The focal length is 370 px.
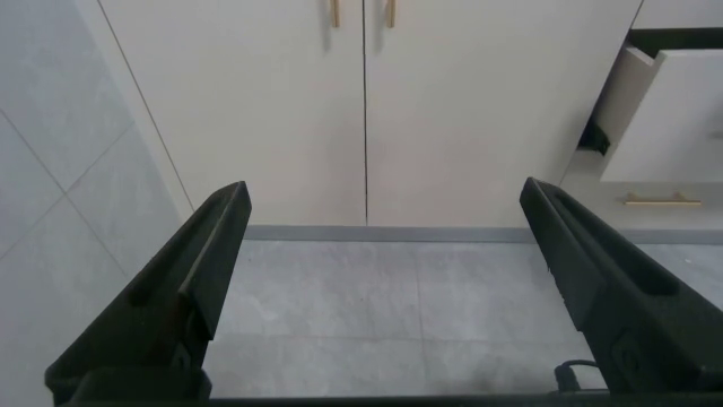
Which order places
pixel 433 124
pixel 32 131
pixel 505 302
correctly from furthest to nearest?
pixel 505 302, pixel 433 124, pixel 32 131

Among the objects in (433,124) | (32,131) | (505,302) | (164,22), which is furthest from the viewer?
(505,302)

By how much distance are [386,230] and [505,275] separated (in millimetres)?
324

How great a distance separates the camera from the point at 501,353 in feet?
2.598

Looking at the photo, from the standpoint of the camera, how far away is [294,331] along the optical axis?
83.1 centimetres

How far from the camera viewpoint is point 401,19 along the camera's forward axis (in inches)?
22.73

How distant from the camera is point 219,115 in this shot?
70.2 centimetres

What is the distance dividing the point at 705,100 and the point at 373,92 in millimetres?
522

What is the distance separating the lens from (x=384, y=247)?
1.002 m

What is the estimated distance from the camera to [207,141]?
0.744 m

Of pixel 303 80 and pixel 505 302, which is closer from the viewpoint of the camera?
pixel 303 80

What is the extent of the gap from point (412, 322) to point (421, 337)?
0.130ft

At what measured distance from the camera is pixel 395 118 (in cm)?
70.1

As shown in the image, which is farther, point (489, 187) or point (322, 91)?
point (489, 187)

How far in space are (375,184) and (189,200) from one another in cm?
44.0

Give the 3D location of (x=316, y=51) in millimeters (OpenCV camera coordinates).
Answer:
(-77, -259, 614)

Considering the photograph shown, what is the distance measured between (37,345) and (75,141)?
299 mm

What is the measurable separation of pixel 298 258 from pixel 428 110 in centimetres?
52.2

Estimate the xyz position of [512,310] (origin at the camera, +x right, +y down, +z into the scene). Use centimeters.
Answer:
(35.3, 24.7, 86.2)

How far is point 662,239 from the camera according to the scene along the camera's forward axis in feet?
3.171

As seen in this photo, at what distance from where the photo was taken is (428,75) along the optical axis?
2.101ft

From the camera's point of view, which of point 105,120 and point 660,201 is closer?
point 105,120

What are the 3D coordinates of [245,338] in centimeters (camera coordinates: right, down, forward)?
(-26.3, 29.8, 81.7)
